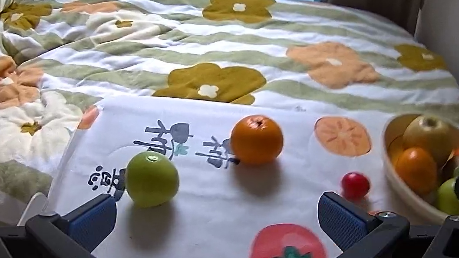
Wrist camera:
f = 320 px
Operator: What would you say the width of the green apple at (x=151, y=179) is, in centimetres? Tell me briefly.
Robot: Close to 5.3 cm.
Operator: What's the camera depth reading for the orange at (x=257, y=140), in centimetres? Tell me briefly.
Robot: Roughly 35.3 cm from the viewpoint.
